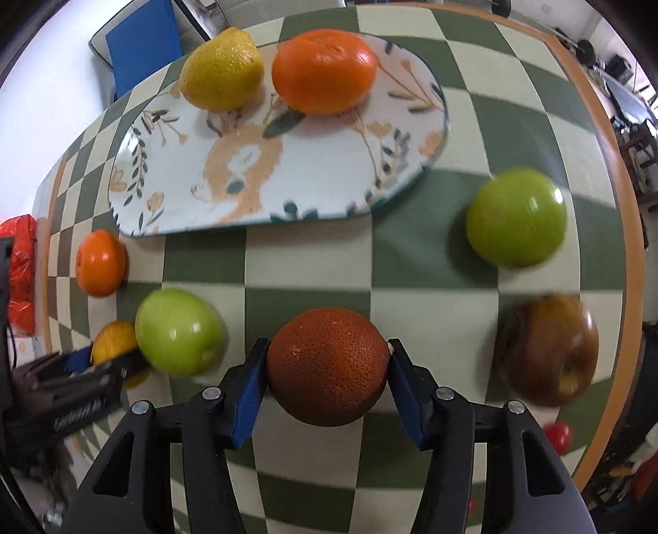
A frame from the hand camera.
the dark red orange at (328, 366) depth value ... 8.2 cm
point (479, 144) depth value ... 12.9 cm
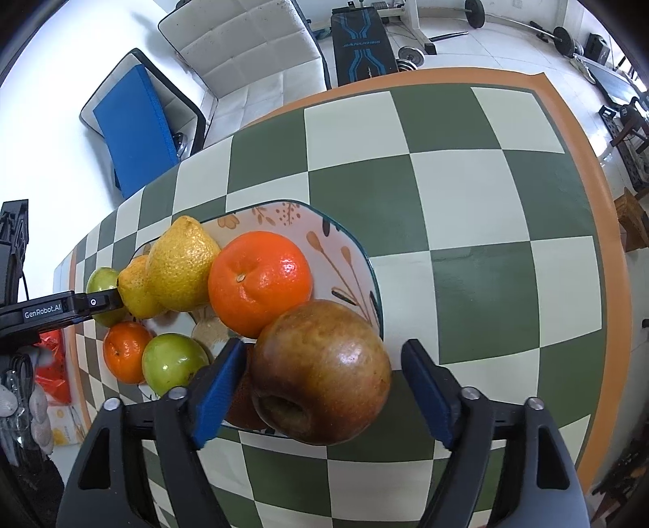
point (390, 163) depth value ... 16.4 cm
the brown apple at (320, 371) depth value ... 8.1 cm
